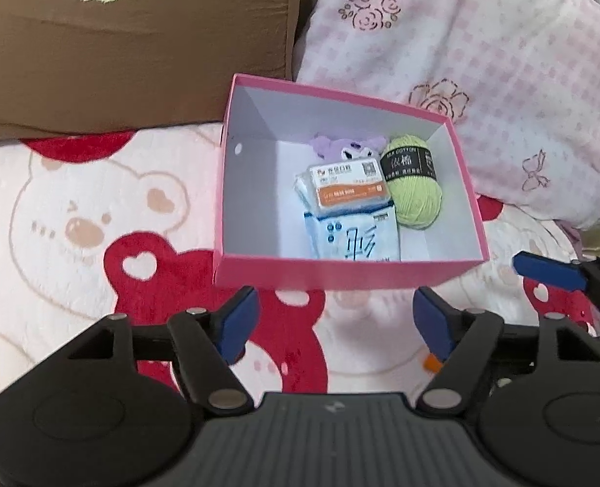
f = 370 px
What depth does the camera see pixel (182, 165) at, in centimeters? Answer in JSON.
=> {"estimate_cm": 42.1}
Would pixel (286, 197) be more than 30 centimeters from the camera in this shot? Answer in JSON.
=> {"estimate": true}
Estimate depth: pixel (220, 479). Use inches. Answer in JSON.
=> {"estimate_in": 1.8}
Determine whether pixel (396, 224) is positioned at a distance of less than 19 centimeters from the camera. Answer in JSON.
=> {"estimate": false}
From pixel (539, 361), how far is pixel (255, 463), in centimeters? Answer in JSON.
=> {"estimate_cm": 6.2}
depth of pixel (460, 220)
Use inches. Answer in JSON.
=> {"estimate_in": 16.3}
